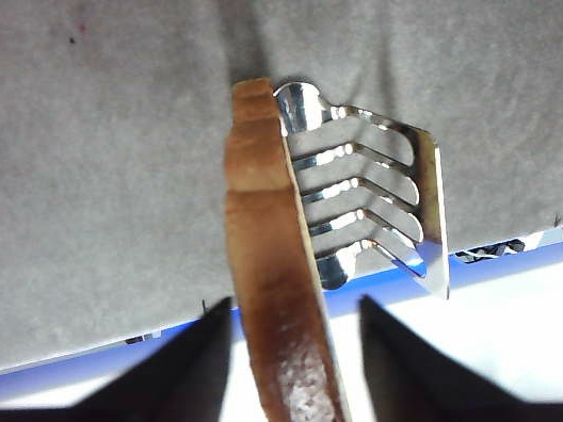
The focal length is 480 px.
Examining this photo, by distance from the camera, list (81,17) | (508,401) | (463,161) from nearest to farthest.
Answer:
(508,401), (81,17), (463,161)

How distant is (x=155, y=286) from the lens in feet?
0.793

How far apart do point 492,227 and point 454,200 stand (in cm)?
3.5

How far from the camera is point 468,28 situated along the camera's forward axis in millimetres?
231

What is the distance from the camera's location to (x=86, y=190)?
21.5 cm

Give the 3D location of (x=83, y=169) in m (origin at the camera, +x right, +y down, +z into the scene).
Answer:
(-0.085, -0.018, 0.211)

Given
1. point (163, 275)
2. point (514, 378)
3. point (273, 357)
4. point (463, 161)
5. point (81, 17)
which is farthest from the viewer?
point (514, 378)

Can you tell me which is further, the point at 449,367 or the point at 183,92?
the point at 183,92

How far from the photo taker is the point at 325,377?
10.5cm

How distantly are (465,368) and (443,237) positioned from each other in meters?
0.117

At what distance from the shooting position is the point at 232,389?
28.2 centimetres

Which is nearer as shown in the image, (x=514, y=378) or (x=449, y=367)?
(x=449, y=367)

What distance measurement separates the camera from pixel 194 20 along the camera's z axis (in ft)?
0.653

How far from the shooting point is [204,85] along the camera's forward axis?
21.0cm

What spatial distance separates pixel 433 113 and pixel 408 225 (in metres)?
0.058

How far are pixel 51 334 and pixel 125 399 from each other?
0.179 m

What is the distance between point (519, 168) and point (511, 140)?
20 mm

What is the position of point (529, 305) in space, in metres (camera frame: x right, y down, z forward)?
(0.168, 0.064, 0.325)

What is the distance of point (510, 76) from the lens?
0.812ft

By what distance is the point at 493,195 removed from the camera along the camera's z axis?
10.83 inches

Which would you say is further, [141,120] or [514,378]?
[514,378]

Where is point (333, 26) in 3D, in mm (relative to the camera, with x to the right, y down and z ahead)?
(23, -82, 214)

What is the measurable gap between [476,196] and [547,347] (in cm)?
15.5
